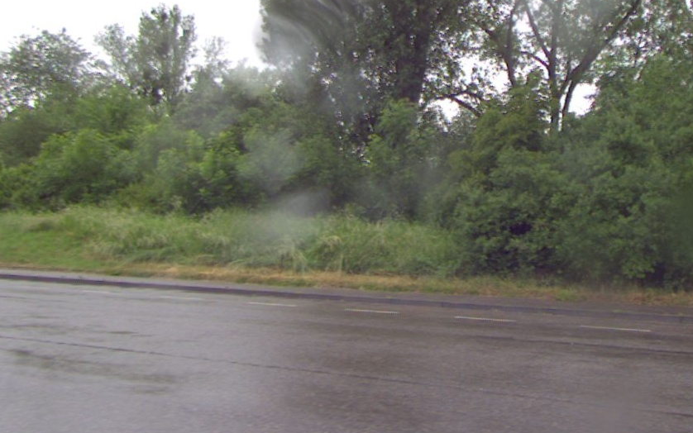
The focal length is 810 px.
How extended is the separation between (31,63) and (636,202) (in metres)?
49.3

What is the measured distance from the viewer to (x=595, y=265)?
1499cm

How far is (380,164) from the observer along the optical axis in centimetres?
2317

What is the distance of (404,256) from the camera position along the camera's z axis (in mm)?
17542

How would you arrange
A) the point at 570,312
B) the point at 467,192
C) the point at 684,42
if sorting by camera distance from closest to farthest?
the point at 570,312 < the point at 467,192 < the point at 684,42

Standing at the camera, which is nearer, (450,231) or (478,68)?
(450,231)

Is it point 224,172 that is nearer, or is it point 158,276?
point 158,276

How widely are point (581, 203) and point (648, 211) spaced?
1536mm

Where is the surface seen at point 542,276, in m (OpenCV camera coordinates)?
(3.81, 1.12, 15.59)

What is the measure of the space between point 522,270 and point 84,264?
435 inches

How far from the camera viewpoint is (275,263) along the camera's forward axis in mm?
19007

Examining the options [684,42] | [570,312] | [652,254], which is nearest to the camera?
[570,312]

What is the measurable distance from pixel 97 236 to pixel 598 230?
43.3ft

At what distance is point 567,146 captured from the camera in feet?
57.4

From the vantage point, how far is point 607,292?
1449 centimetres

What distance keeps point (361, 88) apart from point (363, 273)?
1445 cm

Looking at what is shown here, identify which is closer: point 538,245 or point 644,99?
point 538,245

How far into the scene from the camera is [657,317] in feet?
40.1

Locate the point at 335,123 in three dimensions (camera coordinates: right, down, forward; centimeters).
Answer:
(-39, -345, 3161)

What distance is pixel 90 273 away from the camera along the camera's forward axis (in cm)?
1851

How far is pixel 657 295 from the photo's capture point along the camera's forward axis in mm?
14153

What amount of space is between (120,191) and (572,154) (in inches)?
754

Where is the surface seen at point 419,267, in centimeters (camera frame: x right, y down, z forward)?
(157, 104, 1729)
